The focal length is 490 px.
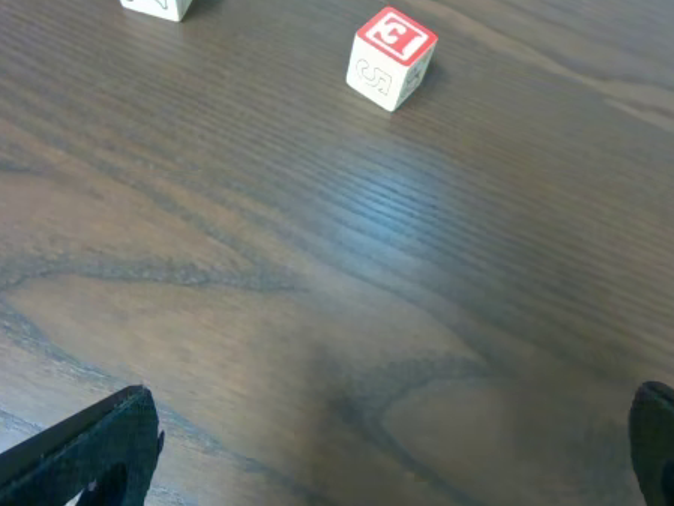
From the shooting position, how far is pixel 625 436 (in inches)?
7.32

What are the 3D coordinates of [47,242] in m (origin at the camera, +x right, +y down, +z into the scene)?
(-0.107, -0.004, 0.191)

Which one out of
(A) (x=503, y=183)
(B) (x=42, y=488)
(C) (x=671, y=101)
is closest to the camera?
(B) (x=42, y=488)

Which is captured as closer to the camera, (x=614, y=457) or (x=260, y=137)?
(x=614, y=457)

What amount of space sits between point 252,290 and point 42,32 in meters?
0.157

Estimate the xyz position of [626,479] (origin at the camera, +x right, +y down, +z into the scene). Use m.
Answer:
(0.113, 0.088, 0.179)

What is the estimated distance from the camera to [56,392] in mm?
170

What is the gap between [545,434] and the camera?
0.600ft

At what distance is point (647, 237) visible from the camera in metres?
0.229

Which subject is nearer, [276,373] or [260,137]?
[276,373]

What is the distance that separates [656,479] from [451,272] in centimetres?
13.2

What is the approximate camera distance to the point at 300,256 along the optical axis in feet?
0.661

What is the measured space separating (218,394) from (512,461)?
111 mm

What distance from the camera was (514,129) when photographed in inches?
9.71

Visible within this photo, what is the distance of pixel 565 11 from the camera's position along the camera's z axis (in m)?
0.296

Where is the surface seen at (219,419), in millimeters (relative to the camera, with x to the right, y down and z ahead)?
(-40, 57, 172)

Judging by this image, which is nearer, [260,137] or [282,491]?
[282,491]

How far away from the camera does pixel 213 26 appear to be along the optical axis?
0.248 meters

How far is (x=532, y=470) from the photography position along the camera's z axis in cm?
17.7

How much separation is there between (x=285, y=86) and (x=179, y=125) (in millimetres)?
54

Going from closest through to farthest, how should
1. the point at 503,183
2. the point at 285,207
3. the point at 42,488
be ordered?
1. the point at 42,488
2. the point at 285,207
3. the point at 503,183

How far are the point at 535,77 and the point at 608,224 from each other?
9.6 cm

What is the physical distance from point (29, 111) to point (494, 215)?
0.674ft
